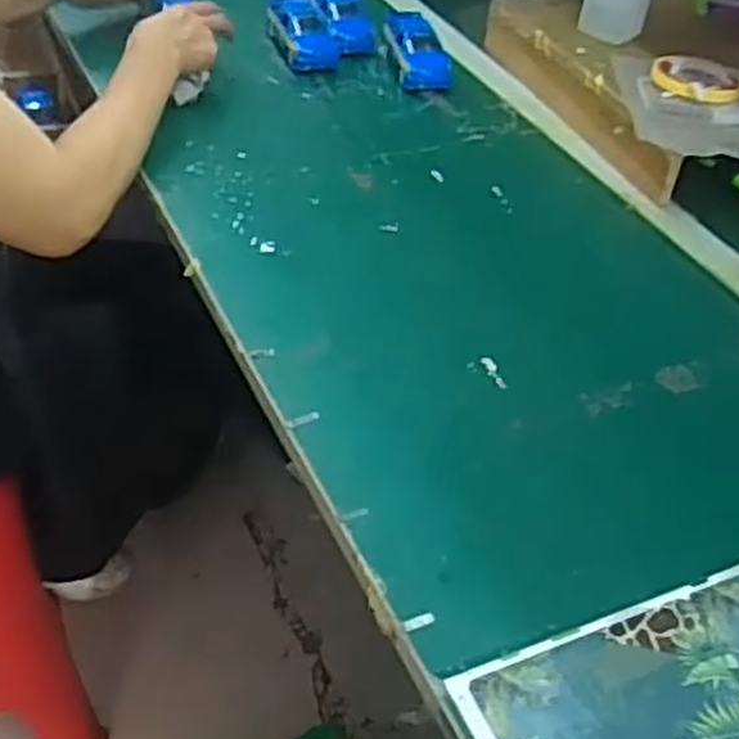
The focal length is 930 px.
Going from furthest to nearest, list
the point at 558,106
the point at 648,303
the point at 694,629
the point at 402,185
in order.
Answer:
the point at 558,106 > the point at 402,185 > the point at 648,303 > the point at 694,629

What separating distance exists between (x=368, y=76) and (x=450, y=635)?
692mm

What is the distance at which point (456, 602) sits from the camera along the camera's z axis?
0.529m

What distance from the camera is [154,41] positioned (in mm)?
855

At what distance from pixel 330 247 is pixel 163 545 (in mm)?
791

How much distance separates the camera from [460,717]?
1.547 ft

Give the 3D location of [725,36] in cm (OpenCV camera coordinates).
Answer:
(38.4, -35.9, 101.1)

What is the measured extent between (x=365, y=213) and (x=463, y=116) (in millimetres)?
227

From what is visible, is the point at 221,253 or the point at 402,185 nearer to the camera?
the point at 221,253

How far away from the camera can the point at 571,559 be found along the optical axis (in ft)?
1.821

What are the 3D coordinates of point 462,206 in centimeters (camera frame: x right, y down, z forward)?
(8.3, -14.6, 83.3)

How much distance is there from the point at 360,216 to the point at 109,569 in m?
0.583

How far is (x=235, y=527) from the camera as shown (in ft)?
4.853

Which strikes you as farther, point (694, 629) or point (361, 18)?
point (361, 18)

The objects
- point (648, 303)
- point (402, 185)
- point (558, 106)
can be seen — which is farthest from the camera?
point (558, 106)

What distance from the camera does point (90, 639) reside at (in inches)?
48.44

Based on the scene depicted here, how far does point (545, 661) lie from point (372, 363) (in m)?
0.258

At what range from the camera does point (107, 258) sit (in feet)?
2.978

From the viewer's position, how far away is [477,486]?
60.2 cm

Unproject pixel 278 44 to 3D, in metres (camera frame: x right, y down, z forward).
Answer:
(-0.101, -0.360, 1.032)

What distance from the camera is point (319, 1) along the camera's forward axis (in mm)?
1078

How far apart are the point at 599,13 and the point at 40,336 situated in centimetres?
66.3
